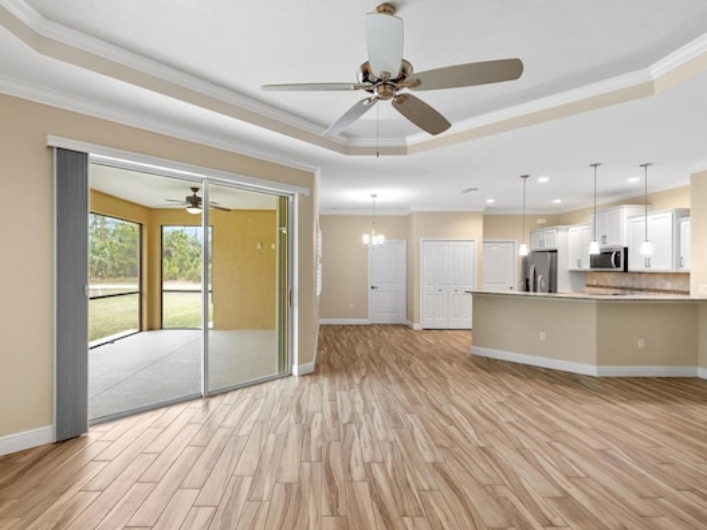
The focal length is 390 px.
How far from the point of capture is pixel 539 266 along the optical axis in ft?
29.3

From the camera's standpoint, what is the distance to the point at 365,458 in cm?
279

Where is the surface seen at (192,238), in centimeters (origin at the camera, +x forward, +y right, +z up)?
(413, -176, 29)

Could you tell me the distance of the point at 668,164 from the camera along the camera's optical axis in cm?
540

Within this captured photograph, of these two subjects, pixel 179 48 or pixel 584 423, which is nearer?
pixel 179 48

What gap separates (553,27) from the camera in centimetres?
266

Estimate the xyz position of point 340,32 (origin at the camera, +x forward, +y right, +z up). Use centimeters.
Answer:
(264, -10, 155)

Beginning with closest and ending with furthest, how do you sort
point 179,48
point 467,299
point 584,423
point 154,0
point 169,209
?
1. point 154,0
2. point 179,48
3. point 584,423
4. point 169,209
5. point 467,299

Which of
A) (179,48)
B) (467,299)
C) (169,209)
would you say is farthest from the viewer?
(467,299)

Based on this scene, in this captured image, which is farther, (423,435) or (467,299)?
(467,299)

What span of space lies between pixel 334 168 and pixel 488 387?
3353 mm

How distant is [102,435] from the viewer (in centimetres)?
305

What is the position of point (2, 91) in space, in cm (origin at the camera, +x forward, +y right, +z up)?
(269, -255, 125)

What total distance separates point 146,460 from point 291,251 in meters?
2.81

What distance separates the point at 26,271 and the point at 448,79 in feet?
10.7

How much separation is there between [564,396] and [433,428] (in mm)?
1855

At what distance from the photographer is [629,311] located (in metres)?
5.28

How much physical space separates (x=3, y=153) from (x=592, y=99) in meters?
4.71

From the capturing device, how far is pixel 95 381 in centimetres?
419

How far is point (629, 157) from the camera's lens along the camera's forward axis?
5.08 m

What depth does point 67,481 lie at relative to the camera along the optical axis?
2.37 m

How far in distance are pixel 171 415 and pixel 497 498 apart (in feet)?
9.21

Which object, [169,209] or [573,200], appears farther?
[573,200]
